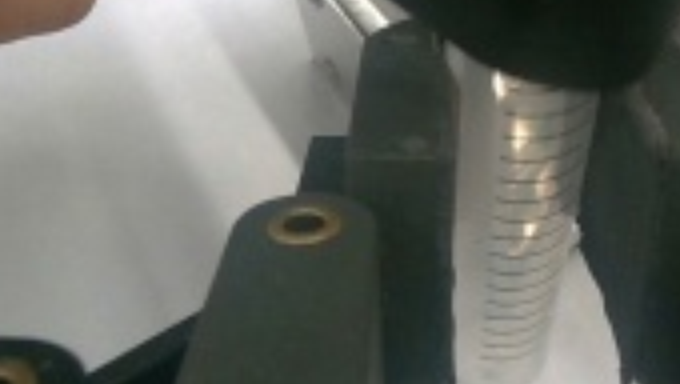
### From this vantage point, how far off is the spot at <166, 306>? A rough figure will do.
That's 22 centimetres.

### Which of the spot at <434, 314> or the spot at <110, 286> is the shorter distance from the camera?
the spot at <434, 314>

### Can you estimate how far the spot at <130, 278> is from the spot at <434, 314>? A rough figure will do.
Approximately 16 centimetres.

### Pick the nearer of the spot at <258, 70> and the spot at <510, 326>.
That's the spot at <510, 326>.

